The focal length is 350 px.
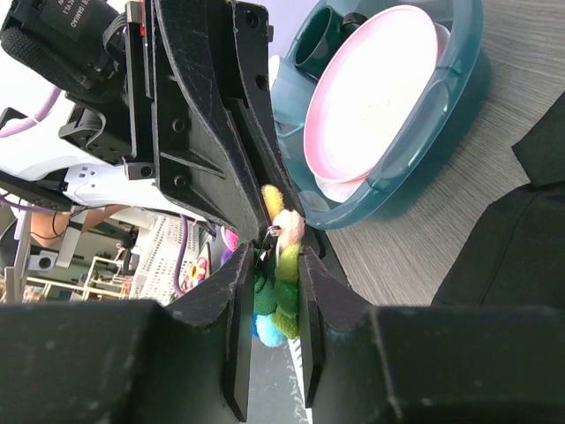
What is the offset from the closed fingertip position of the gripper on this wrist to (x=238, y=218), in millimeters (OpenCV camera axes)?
(-17, -15, 6)

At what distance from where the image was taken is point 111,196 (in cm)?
46.3

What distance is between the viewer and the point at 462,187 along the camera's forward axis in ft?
0.996

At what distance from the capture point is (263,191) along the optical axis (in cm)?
15.1

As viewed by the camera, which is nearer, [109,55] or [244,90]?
[244,90]

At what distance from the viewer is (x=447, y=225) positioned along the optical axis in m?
0.305

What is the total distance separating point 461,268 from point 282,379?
0.276m

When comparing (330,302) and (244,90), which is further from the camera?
(244,90)

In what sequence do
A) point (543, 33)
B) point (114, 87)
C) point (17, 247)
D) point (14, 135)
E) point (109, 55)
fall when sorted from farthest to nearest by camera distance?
point (17, 247)
point (14, 135)
point (543, 33)
point (114, 87)
point (109, 55)

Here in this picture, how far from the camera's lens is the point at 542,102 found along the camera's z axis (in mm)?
266

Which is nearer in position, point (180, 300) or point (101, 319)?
point (101, 319)

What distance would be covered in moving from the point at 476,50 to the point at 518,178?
10.2cm

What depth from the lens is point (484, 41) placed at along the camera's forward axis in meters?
0.331

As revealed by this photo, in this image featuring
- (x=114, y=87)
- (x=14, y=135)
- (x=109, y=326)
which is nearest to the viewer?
(x=109, y=326)

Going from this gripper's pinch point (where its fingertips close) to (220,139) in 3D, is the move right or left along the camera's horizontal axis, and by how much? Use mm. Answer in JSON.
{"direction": "left", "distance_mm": 25}

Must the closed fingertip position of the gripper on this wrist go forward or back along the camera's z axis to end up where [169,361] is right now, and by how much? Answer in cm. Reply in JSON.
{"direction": "back", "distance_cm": 10.9}

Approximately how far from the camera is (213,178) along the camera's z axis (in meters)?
0.171

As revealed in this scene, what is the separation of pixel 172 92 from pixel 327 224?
0.623 feet

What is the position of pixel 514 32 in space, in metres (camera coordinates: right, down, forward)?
(0.207, -0.161, 0.307)

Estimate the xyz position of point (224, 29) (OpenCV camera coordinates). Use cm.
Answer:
(-3.0, -9.4, 17.7)

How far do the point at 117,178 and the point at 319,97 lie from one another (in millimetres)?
287

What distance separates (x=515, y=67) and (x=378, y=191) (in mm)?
163

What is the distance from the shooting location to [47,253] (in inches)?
30.52

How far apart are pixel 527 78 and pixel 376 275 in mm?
220

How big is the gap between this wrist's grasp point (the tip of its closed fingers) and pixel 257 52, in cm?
10.5

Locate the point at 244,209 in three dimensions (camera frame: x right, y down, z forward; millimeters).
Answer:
(-17, -1, 150)

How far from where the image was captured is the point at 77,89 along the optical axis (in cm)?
24.0
